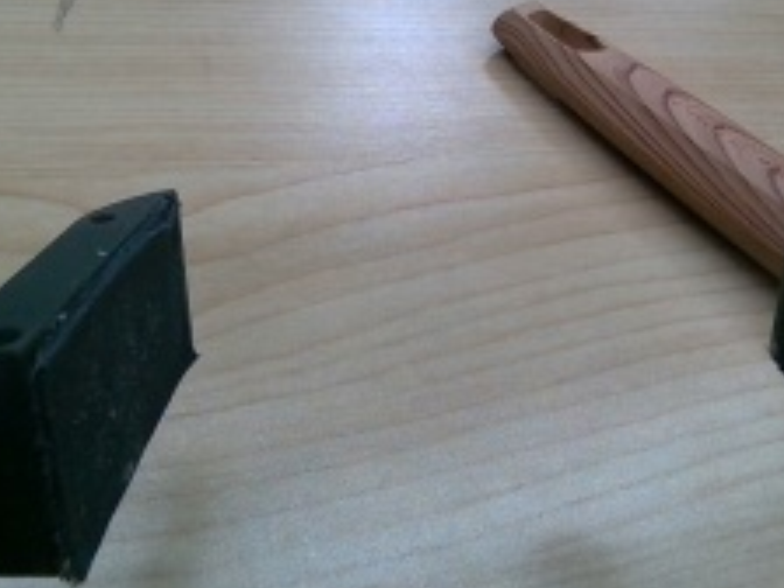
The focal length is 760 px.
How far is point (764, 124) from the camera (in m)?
0.197
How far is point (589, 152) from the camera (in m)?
0.180
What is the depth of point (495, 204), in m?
0.164
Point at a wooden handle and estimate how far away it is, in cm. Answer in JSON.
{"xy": [698, 152], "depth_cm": 16.2}
